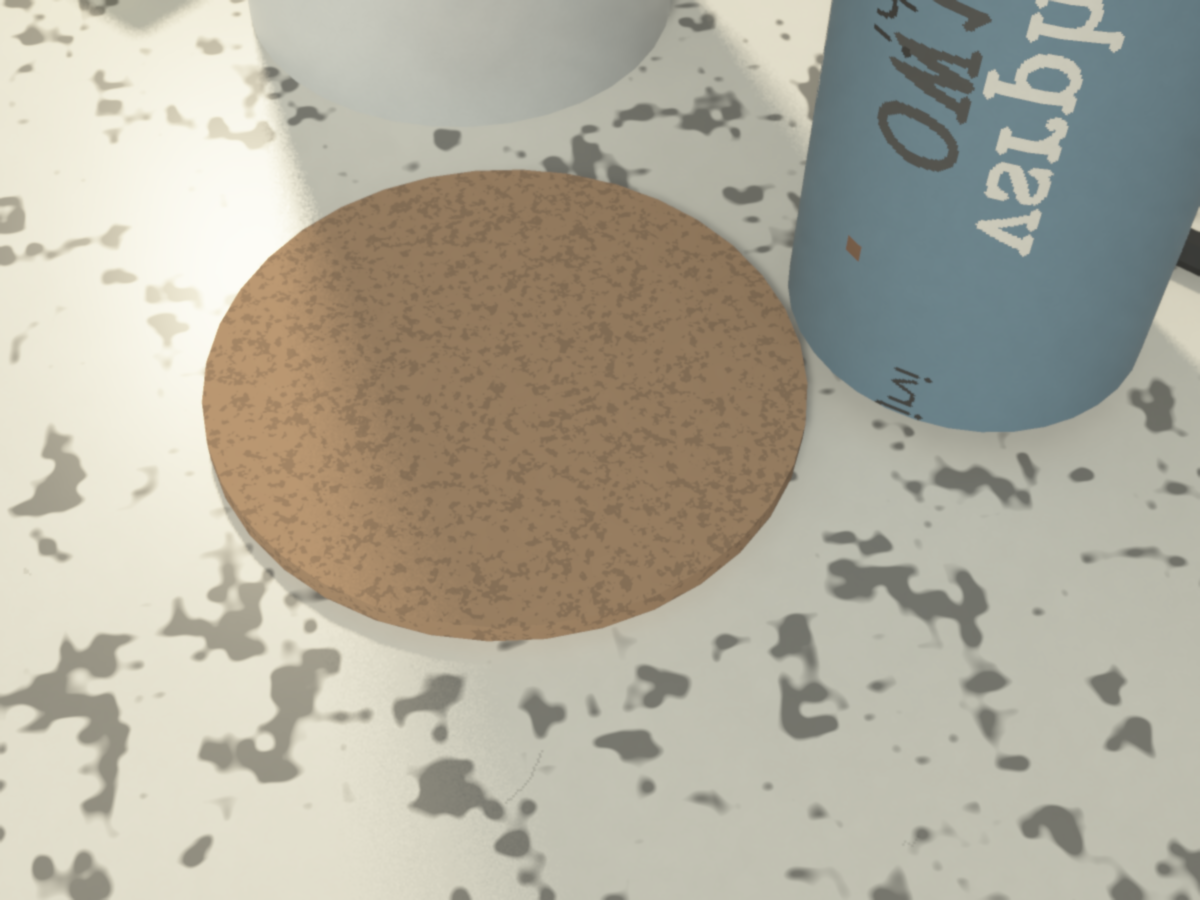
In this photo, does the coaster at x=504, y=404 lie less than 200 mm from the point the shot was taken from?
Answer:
No.
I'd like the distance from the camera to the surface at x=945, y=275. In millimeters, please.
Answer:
252 mm.
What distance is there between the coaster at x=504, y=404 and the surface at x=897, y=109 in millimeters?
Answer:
82 mm.
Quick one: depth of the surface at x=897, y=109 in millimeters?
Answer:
238 mm.
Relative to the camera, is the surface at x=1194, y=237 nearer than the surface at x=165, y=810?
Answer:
No.
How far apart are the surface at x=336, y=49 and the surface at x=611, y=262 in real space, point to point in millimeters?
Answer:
70 mm.
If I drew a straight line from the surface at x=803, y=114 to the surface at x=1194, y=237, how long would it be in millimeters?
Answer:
78 mm.
